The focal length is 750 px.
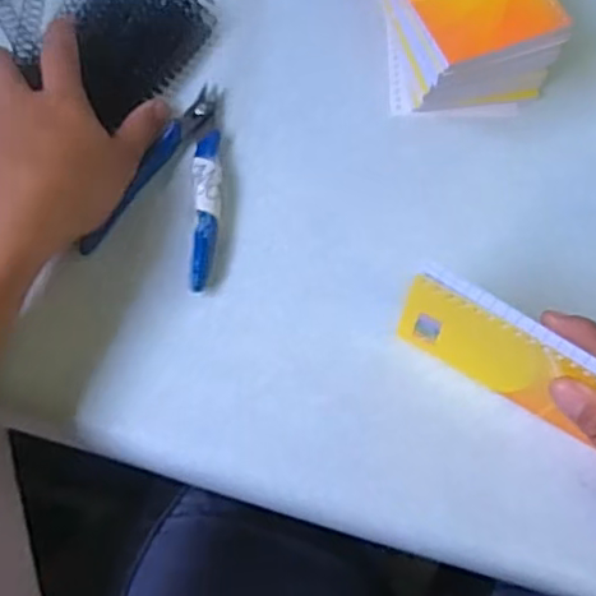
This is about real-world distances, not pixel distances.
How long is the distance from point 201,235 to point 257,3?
0.173 metres

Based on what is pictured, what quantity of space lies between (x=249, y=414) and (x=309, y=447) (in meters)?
0.034

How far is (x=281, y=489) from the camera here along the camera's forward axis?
383mm

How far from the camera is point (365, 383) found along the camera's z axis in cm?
38.9

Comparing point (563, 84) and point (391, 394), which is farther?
point (563, 84)

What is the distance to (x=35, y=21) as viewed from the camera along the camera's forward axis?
1.486 feet

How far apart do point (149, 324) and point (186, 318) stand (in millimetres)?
19

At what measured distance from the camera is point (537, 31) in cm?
38.3

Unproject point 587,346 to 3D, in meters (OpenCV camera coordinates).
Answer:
(0.119, 0.019, 0.307)

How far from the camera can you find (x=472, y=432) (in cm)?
37.7

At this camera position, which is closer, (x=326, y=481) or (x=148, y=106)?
(x=326, y=481)

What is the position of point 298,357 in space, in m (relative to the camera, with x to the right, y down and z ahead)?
(0.001, 0.028, 0.397)

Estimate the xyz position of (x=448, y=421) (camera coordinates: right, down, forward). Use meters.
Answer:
(0.075, 0.058, 0.379)

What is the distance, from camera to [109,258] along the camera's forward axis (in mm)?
415

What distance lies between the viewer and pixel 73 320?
0.409 m

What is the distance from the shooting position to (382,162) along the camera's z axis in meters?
0.436

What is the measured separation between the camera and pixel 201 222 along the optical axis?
409mm

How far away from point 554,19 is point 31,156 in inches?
11.12

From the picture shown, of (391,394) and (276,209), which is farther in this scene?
(276,209)

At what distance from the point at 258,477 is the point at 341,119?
0.207 metres
